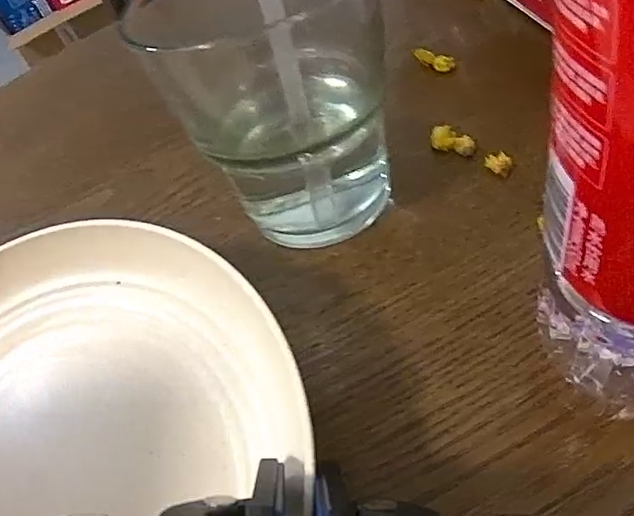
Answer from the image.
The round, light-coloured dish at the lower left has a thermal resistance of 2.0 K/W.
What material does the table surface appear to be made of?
Wood
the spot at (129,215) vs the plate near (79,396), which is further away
spot at (129,215)
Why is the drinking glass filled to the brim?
The drinking glass is not filled to the brim; it is only partly filled with a clear liquid.
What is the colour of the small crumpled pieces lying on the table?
Yellow
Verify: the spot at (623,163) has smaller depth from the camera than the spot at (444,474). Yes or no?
Yes
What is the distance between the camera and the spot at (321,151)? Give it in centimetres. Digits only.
20.5
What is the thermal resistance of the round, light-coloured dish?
2.0 K/W
